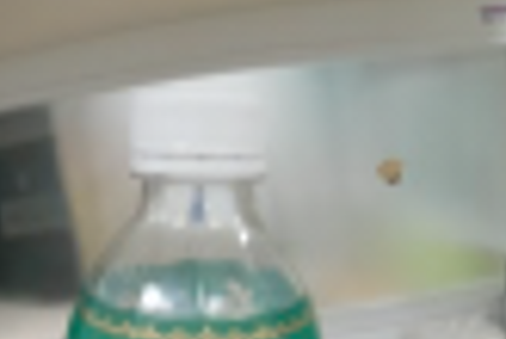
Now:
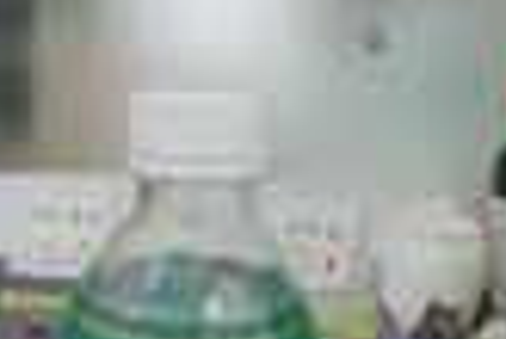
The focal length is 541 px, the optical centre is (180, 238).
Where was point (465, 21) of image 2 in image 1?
[469, 133]
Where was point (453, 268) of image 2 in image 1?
out of view
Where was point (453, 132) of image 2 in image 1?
[468, 237]
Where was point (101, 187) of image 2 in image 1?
out of view
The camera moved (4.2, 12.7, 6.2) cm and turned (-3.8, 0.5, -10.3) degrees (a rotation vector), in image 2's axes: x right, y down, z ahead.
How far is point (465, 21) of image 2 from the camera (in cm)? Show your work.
Same point in image 1: (469, 133)
Lens distortion: too large to triangulate
Depth by eye ≈ 46.0 cm
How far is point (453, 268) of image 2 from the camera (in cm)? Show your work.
Same point in image 1: out of view, so can't triangulate
Depth by eye ≈ 38.2 cm
